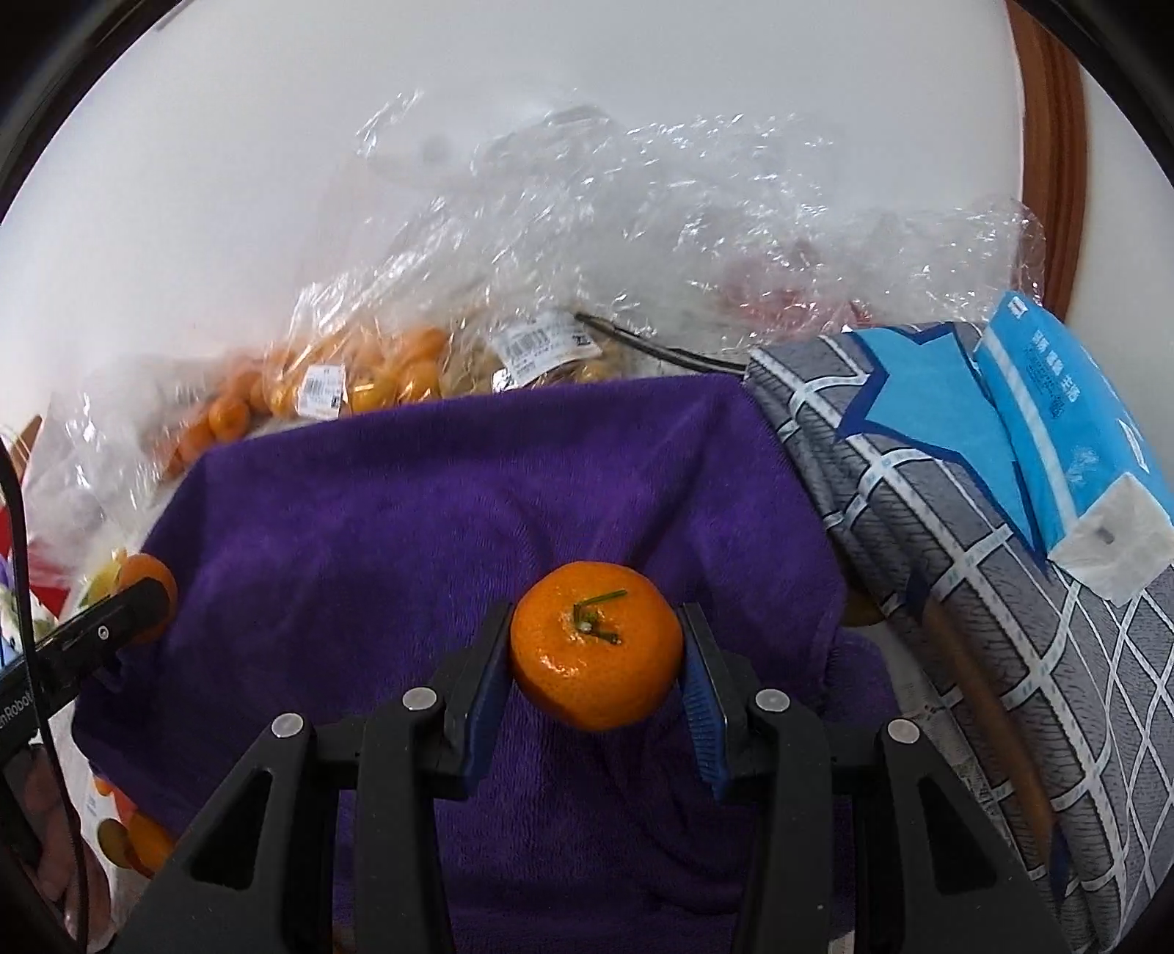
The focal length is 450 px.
**Question:** What's the grasp width for the orange @ (596,643) in cm? Tell me briefly.
**Answer:** Just about 4.0 centimetres.

**Question:** So how far away from us is the orange @ (596,643) in this picture in cm? Answer in a sentence.
**Answer:** I'd say 9.2 centimetres.

**Question:** The purple towel @ (332,558) to the orange @ (596,643), how far in cm? Tell me briefly.
**Answer:** Roughly 15.1 centimetres.

